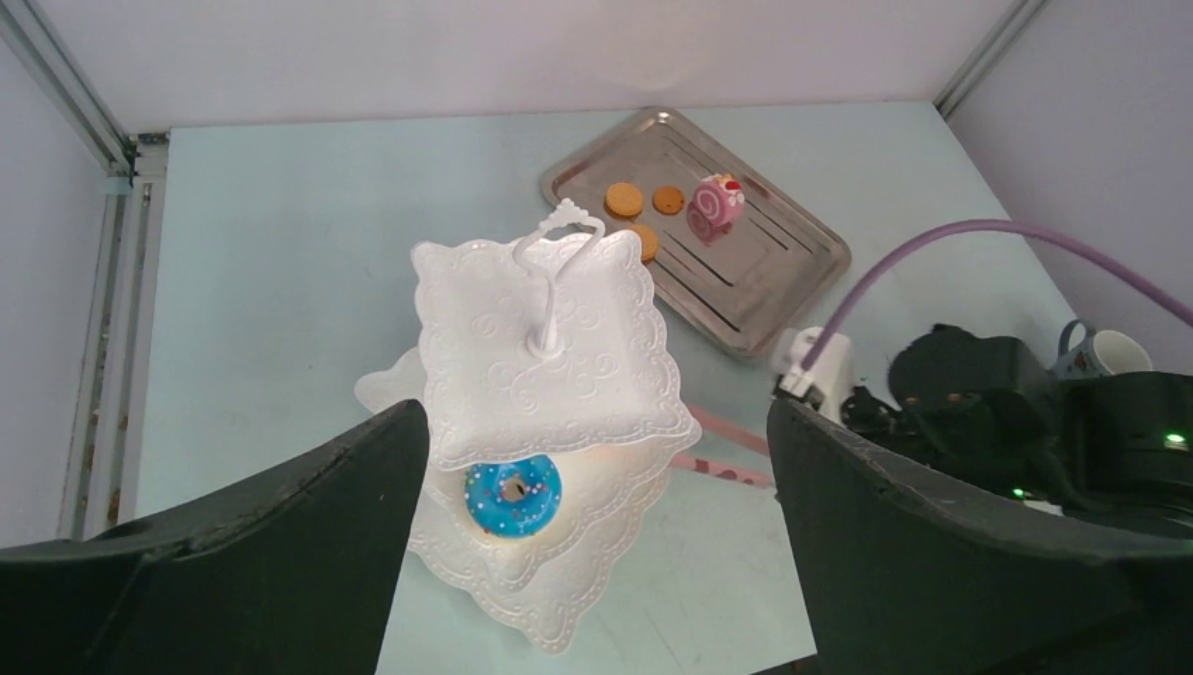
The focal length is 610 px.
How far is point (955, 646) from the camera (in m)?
0.073
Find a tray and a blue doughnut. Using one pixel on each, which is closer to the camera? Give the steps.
Tray: pixel (743, 281), depth ≈ 74.3 cm
Blue doughnut: pixel (511, 488), depth ≈ 42.7 cm
Compare the depths: 42.7 < 74.3
Answer: blue doughnut
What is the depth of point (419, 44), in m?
0.696
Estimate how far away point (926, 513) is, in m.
0.080
